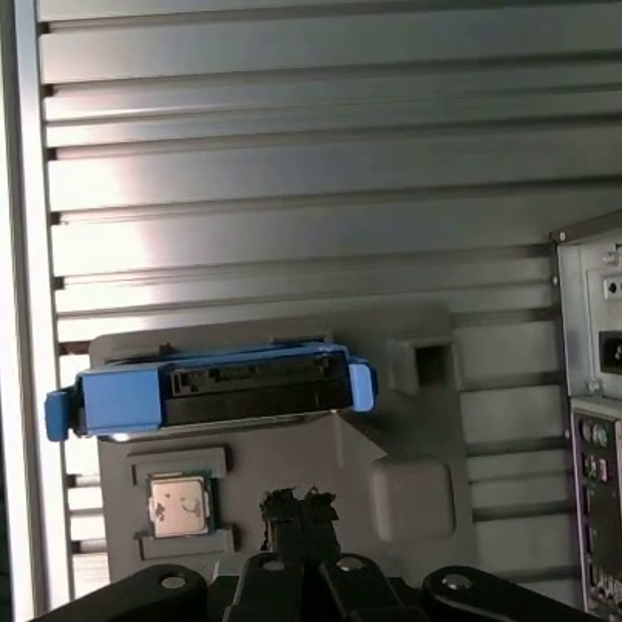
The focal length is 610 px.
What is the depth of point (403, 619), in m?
0.092
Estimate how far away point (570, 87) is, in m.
0.381
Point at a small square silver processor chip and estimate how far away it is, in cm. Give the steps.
Pixel: (179, 505)
Edges: (177, 476), (181, 536)
Size in pixels = sqrt((181 - 177)**2 + (536 - 476)**2) = 60 px
Actual size ~ 3.4 cm
Distance from the camera = focal length * actual size / size in pixels = 610 * 3.4 / 60 = 34.6 cm
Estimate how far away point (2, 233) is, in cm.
36.8
